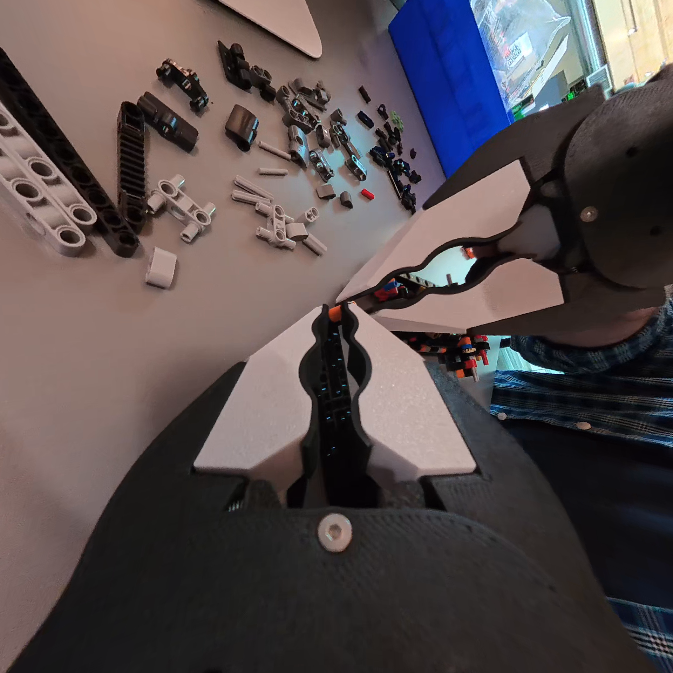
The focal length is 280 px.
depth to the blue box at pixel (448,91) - 0.424 m
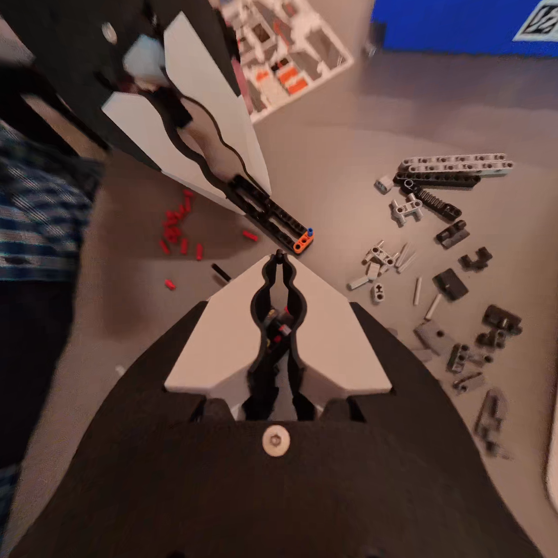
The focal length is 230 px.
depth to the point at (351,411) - 0.060 m
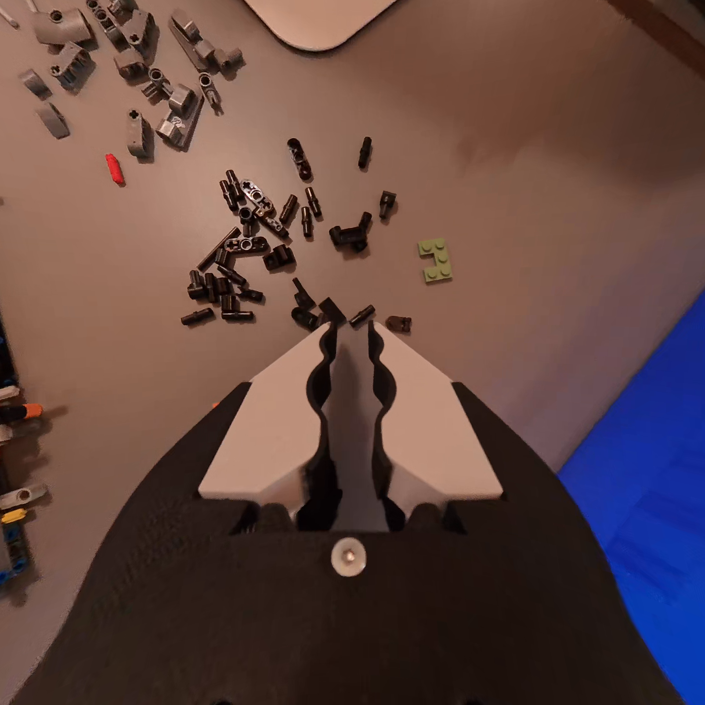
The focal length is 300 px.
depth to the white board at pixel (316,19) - 0.176 m
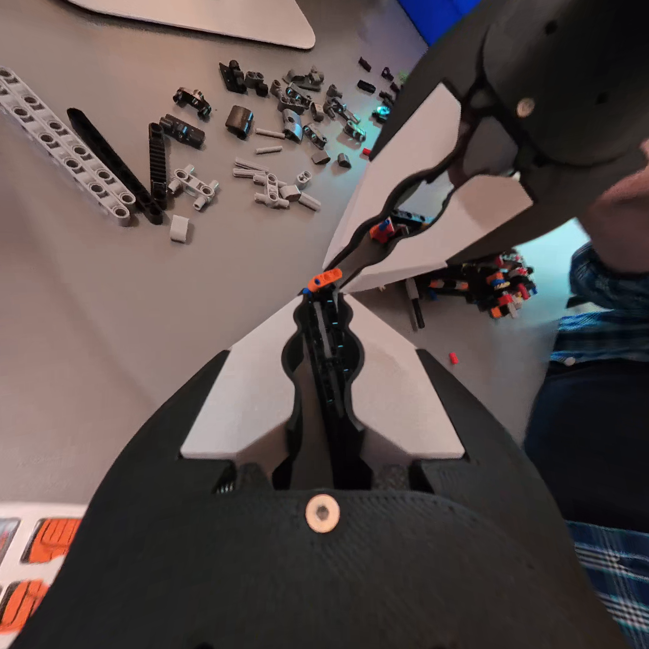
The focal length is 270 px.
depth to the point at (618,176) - 0.102 m
